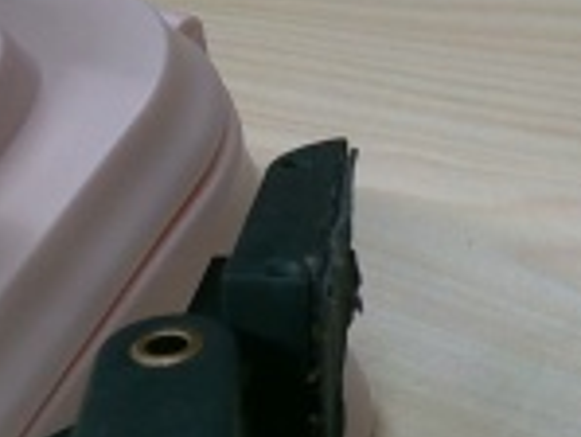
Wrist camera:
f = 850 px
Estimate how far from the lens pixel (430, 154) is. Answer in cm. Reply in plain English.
The camera is separated from pixel (430, 154) by 29.7 cm.
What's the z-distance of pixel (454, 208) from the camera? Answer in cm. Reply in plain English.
The depth of pixel (454, 208) is 28.0 cm.
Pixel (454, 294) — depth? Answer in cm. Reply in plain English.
Pixel (454, 294) is at a depth of 26.1 cm.
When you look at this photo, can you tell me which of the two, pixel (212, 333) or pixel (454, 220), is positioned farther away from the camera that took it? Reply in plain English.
From the camera's viewpoint, the farther of pixel (212, 333) and pixel (454, 220) is pixel (454, 220).
